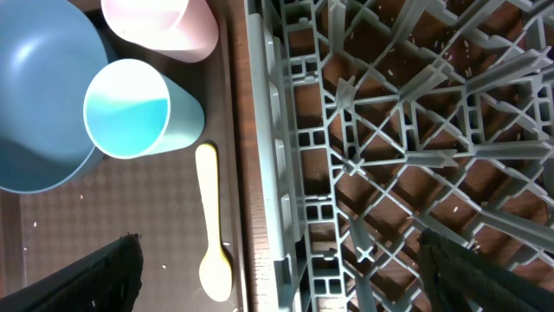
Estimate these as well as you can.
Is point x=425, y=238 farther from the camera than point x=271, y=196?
Nope
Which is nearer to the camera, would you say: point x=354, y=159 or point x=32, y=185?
Point x=354, y=159 is closer to the camera.
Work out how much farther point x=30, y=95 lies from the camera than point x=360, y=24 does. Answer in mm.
I'd say 76 millimeters.
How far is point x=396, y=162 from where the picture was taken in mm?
Point x=396, y=162 sits about 241 millimeters away.
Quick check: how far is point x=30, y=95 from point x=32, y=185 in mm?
About 115 millimeters, straight-line.
